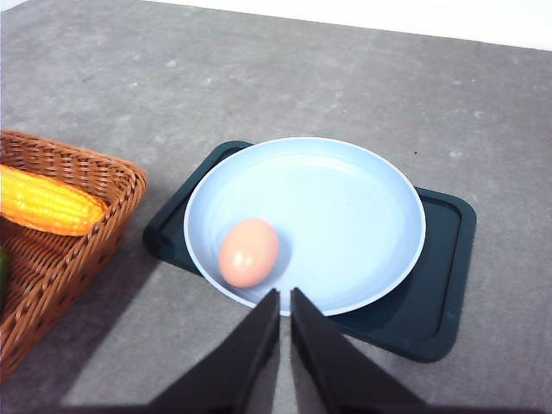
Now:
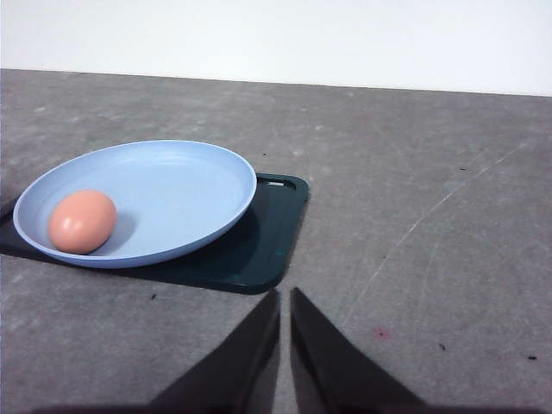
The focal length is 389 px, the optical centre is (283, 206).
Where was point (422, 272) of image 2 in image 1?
out of view
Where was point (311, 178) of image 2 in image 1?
[475, 198]
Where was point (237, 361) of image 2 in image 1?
on the gripper
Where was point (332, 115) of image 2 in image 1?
[494, 93]
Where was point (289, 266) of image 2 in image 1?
[459, 329]
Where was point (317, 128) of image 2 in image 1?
[477, 114]
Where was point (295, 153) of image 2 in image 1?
[452, 154]
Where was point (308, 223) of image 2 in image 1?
[476, 268]
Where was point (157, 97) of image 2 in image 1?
[287, 51]
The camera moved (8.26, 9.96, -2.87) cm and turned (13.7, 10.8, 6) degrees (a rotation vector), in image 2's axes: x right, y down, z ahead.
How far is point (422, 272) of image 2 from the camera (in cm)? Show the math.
Same point in image 1: out of view, so can't triangulate
Depth by eye ≈ 30.1 cm
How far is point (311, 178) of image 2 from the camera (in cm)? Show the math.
Same point in image 1: (475, 198)
Lens distortion: small
Without the rotation = (475, 198) rotated by (-13.7, -10.8, -6) degrees = (396, 274)
Parallax in y = 274 - 178 = 96 px
Pixels from centre = 274 - 206 = 68 px
Depth = (focal length * move down - pixels from centre * move ahead) / parallax = (389 * 9.96 - 68 * (-2.87)) / 96 = (3874.44 - (-195.16)) / 96 = 4069.6 / 96 = 42.4 cm
